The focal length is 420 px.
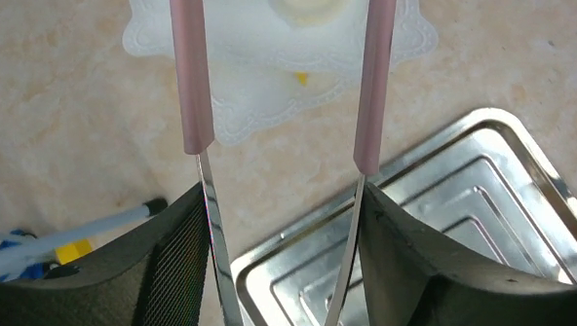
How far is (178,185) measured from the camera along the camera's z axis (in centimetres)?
47.9

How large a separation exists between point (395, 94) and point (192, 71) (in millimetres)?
355

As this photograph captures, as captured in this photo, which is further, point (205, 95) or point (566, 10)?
point (566, 10)

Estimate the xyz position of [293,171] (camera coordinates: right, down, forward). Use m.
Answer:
(0.005, 0.009, 0.456)

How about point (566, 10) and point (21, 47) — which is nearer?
point (566, 10)

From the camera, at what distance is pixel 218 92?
1.481 ft

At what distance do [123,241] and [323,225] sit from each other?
14.44 inches

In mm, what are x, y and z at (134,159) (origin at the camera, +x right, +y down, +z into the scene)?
(-180, -5, 489)

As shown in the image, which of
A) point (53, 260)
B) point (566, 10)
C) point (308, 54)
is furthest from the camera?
point (53, 260)

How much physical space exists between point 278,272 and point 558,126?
1.050ft

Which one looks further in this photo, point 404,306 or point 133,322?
point 404,306

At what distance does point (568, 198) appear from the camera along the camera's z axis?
40.5 centimetres

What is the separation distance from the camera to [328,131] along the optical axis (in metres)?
0.448

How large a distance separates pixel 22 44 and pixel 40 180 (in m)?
0.173

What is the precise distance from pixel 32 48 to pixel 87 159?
15.9 cm

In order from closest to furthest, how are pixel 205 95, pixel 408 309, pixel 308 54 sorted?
pixel 408 309, pixel 205 95, pixel 308 54

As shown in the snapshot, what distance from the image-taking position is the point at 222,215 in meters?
0.471

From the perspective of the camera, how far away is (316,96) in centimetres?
44.2

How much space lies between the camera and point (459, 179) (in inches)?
16.76

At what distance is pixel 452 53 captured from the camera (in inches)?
16.69

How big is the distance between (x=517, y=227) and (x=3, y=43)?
0.632 m

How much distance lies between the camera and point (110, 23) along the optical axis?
49.0cm

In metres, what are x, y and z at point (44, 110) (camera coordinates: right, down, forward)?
(-0.300, -0.065, 0.508)
